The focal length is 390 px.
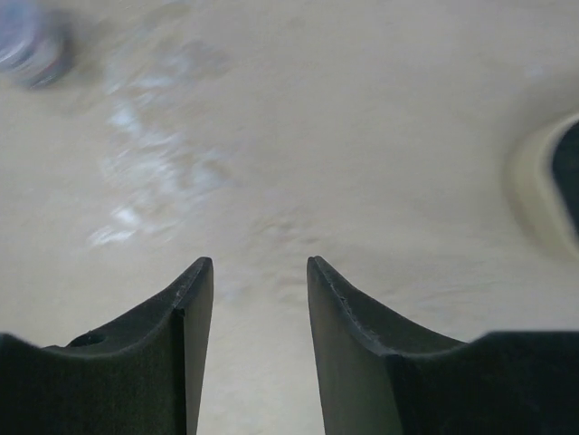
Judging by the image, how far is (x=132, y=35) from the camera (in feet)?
0.93

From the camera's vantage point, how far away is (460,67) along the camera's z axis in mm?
291

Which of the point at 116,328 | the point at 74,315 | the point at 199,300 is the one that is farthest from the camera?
the point at 74,315

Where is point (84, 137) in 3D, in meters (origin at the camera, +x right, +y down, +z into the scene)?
(-0.153, -0.060, 0.282)

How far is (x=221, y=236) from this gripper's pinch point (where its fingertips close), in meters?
0.14

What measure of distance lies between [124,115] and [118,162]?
3.5 centimetres

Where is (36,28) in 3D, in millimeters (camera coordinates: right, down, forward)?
(-159, -119, 237)

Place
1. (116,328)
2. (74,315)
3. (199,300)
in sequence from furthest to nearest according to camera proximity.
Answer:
(74,315)
(199,300)
(116,328)

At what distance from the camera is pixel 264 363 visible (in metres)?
0.28

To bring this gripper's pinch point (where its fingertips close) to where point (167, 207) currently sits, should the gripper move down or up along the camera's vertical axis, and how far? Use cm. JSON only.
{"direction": "up", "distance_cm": 2.5}

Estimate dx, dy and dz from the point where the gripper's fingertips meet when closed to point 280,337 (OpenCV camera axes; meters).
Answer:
(0.004, 0.070, 0.136)

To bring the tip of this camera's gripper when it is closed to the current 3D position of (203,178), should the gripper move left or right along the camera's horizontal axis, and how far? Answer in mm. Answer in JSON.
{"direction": "left", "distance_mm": 52}

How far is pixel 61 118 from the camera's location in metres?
0.28

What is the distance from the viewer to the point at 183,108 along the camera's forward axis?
285 millimetres

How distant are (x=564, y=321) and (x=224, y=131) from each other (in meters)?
0.28

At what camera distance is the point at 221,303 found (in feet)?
0.93

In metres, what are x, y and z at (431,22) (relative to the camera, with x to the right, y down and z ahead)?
(0.102, -0.141, 0.291)

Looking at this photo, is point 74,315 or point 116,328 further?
point 74,315

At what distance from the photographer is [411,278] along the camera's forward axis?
0.29 meters

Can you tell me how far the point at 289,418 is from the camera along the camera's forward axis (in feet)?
0.93

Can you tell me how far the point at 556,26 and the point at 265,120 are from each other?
0.22m

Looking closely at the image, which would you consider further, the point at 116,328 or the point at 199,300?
the point at 199,300

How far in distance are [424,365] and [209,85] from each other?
0.28 metres

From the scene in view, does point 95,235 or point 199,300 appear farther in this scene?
point 95,235

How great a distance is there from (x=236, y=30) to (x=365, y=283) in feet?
0.68

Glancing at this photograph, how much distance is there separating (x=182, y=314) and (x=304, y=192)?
0.20 metres

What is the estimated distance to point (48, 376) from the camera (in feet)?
0.13
